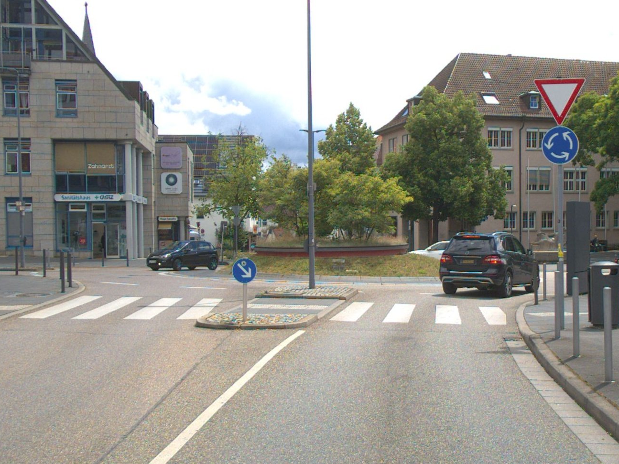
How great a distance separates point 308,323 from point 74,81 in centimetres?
3840

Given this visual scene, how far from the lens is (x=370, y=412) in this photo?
697cm

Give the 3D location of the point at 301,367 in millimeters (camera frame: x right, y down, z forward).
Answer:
(-88, 1548, 9246)

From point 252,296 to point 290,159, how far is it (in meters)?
15.3

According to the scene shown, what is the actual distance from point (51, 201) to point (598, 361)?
43231mm

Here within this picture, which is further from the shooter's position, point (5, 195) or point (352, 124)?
point (352, 124)

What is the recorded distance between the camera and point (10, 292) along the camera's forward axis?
21.1 meters

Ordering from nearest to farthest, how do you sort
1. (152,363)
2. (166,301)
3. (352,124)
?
(152,363), (166,301), (352,124)

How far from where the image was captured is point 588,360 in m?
8.86

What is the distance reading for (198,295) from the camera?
807 inches

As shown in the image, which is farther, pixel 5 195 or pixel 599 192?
pixel 599 192

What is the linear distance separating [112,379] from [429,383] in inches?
142

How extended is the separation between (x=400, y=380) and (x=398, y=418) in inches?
73.8

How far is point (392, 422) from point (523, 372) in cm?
314

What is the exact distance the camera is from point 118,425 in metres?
6.58

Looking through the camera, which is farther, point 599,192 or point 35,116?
point 599,192

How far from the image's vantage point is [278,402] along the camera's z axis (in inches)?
289

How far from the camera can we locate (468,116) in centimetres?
5561

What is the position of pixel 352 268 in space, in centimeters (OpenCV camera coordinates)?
(172, 138, 3057)

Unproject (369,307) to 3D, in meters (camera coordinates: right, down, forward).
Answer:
(1.35, 1.63, 17.37)

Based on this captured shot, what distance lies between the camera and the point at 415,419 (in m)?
6.61

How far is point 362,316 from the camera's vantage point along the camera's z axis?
15.4 metres

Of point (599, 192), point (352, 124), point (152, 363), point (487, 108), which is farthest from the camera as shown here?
point (352, 124)
